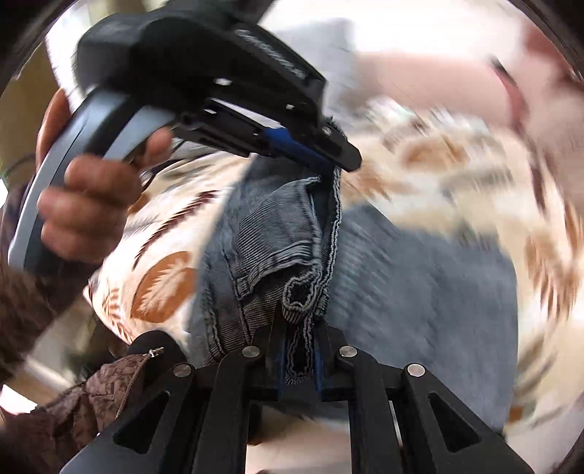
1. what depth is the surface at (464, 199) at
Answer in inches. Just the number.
10.5
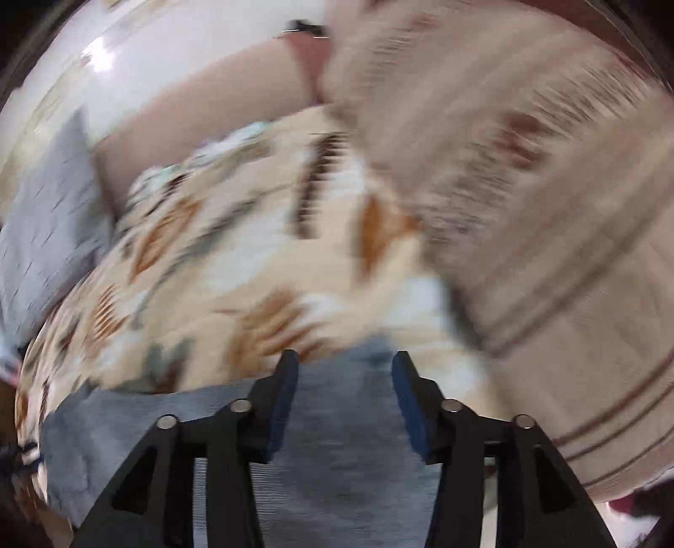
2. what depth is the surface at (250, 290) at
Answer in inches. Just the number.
9.5
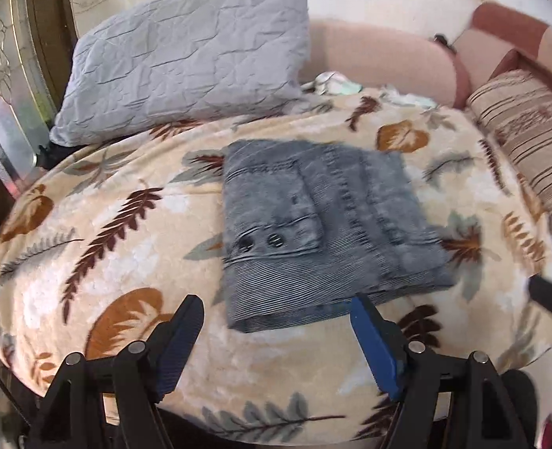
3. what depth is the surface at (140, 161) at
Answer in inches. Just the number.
15.4
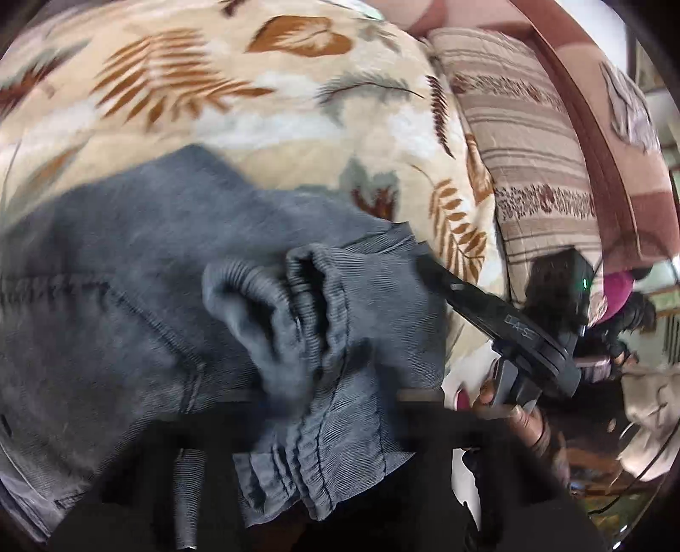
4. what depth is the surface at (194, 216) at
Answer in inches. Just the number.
4.6
